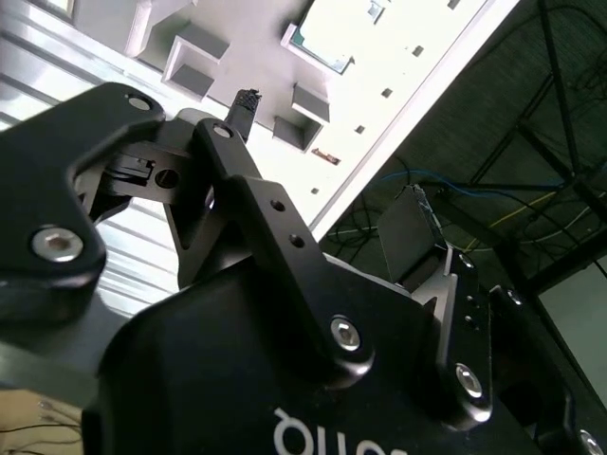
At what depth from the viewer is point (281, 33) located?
11.37 inches

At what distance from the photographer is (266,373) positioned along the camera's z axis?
6.4 cm

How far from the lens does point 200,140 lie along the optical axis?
4.20 inches

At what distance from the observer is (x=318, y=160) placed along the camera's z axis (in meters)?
0.367

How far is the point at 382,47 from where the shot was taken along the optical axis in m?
0.297

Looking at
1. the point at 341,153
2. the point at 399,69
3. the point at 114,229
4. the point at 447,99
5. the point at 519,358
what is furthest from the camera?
the point at 447,99

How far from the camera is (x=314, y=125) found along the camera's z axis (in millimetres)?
315

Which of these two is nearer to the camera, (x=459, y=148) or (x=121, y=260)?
(x=121, y=260)

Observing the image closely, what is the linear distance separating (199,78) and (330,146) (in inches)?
5.12

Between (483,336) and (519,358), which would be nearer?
(483,336)

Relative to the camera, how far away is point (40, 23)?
294 millimetres

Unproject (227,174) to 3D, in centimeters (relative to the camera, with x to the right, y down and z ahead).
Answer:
(-1.9, -1.3, 9.5)

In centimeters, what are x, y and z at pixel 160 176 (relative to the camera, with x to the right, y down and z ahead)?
(-3.9, -1.4, 10.3)

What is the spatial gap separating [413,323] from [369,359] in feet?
0.098

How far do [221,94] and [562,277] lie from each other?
1.211 meters

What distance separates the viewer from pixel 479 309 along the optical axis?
10.2 cm

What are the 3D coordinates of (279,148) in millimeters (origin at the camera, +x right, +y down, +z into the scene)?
(-21, -74, 359)

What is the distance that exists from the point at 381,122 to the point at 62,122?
0.976 ft

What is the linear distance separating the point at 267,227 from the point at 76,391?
0.045m

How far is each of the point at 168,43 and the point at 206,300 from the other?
0.291 meters

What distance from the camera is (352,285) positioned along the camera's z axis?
94mm

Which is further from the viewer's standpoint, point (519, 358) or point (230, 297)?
point (519, 358)

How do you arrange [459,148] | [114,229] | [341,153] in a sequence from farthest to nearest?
1. [459,148]
2. [114,229]
3. [341,153]
